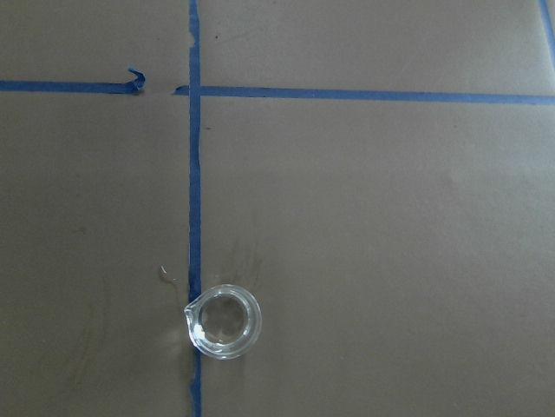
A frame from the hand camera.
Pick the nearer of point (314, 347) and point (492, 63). point (314, 347)
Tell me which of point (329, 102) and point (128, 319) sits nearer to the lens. point (128, 319)
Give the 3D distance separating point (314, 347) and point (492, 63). 35.7 centimetres
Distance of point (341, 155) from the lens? 38.3 centimetres
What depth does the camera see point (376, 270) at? 36.3 centimetres
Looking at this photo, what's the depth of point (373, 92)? 40.5 centimetres
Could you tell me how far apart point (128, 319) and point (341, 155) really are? 23.5 centimetres
